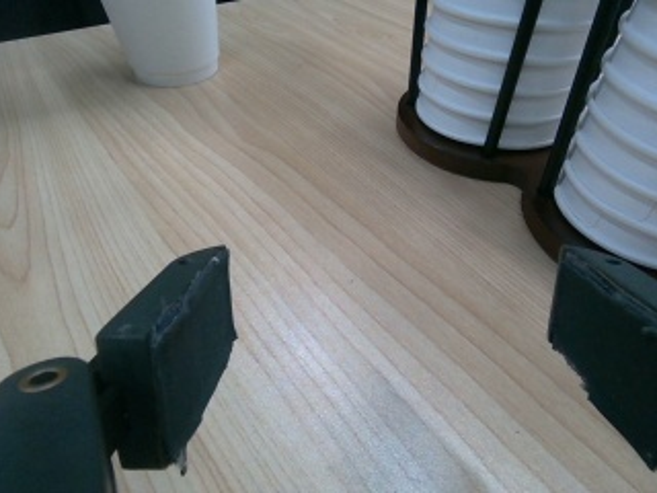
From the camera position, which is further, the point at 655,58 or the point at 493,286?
the point at 493,286

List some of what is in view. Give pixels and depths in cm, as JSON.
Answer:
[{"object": "lone cup", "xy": [169, 40], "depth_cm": 29.0}]

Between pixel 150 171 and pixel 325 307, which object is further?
pixel 150 171

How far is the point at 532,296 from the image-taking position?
6.79 inches

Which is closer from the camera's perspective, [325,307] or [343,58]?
[325,307]

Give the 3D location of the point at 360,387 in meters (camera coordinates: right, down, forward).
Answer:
(0.011, 0.046, 0.147)

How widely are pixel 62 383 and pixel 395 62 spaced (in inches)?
13.18

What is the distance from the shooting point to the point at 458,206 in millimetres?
214

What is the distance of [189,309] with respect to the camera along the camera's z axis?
3.01 inches

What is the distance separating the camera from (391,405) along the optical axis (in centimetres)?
14.2

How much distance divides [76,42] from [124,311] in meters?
0.393

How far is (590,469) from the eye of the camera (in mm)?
125

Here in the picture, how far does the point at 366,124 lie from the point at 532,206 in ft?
0.382

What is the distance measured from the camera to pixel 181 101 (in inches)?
11.65

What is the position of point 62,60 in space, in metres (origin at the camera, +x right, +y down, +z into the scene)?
(-0.201, -0.141, 0.347)

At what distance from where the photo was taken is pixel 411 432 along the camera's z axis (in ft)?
0.444

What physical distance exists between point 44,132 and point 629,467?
321mm

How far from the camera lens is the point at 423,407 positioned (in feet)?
0.463
